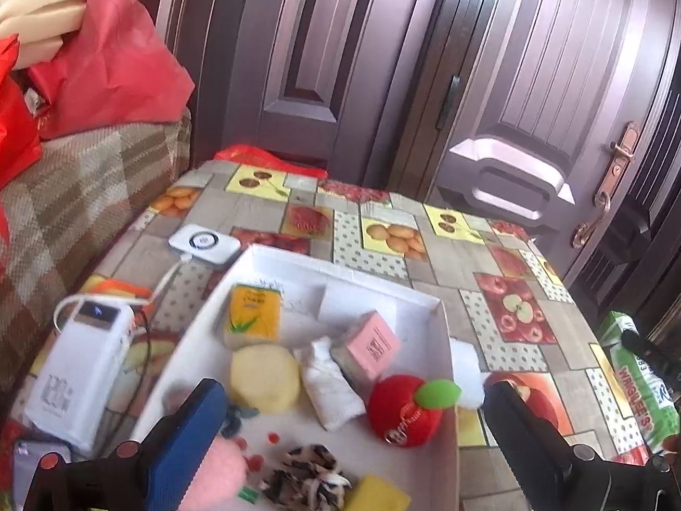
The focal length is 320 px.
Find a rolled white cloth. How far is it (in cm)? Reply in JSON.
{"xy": [330, 388], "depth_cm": 27.1}
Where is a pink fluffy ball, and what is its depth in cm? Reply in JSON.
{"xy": [216, 474], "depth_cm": 18.6}
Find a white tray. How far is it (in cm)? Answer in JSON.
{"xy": [426, 484], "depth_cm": 24.9}
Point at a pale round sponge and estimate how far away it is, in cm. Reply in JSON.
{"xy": [265, 379], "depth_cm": 26.7}
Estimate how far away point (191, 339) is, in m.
0.265
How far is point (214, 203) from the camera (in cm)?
49.1
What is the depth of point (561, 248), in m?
1.024
